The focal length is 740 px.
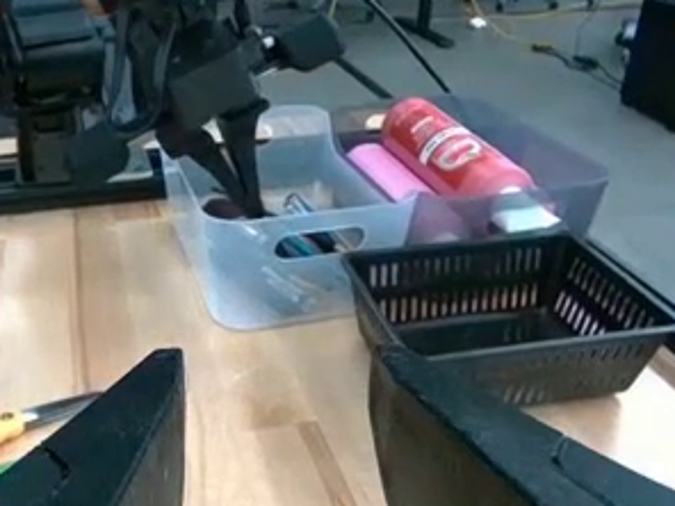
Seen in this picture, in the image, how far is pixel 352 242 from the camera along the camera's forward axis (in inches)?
18.52

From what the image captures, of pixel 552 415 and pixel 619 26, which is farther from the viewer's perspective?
pixel 619 26

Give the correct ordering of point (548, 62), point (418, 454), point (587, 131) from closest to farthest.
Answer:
point (418, 454) → point (587, 131) → point (548, 62)

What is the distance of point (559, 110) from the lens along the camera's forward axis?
3754 millimetres

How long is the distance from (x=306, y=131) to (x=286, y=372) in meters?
0.243

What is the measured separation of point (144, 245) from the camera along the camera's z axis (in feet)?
1.862

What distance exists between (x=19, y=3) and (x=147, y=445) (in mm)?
543

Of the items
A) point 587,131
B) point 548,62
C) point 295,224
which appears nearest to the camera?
point 295,224

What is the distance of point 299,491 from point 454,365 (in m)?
0.099

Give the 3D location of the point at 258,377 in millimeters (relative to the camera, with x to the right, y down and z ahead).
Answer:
(-47, 73, 436)

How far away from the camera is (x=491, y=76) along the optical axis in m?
4.240

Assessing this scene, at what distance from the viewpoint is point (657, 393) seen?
1.468 feet

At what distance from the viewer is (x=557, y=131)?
349.0 cm

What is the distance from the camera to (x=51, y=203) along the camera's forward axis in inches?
23.95

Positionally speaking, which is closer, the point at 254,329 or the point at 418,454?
the point at 418,454

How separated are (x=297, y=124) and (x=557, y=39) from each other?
14.699 ft

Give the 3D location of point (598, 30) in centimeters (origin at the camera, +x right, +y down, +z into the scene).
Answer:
(159.6, -138.2, 489.9)

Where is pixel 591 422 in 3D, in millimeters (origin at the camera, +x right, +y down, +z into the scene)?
(135, 92, 422)

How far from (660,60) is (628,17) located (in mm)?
1647

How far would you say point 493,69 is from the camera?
4383 mm

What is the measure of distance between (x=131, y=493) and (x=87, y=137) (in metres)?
0.402

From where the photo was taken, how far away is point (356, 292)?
45.1 cm

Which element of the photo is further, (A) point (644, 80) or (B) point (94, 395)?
(A) point (644, 80)
